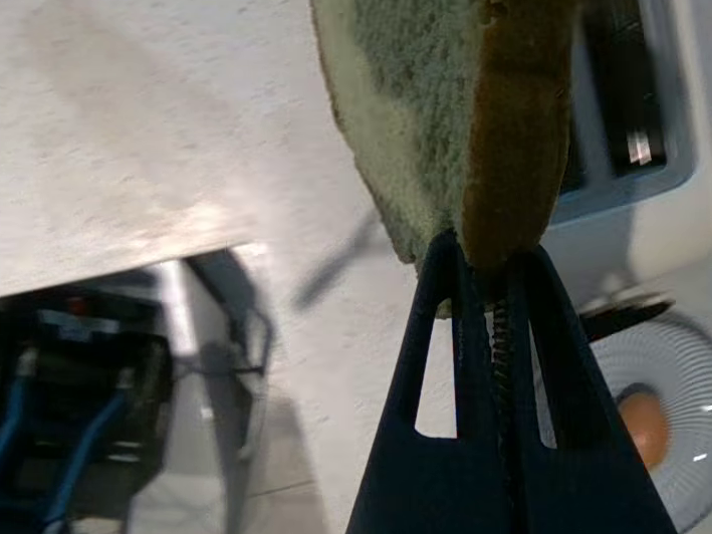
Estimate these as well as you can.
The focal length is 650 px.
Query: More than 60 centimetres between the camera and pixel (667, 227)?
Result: nope
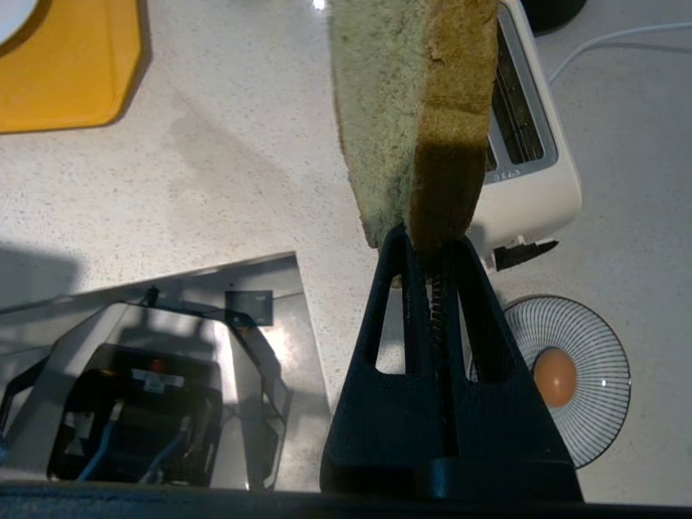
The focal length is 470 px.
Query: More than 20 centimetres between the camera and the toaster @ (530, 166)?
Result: yep
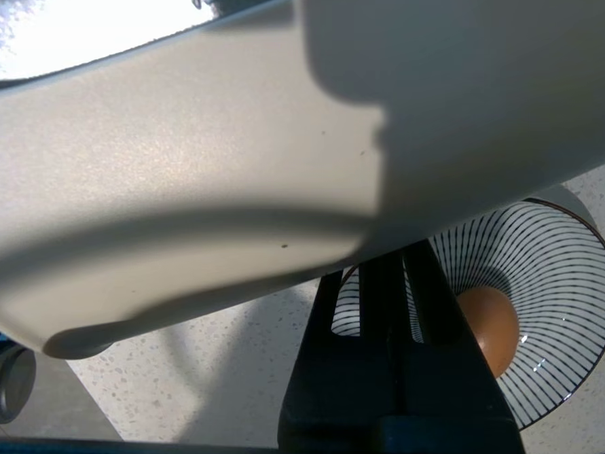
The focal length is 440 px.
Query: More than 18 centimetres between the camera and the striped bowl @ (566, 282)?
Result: yep
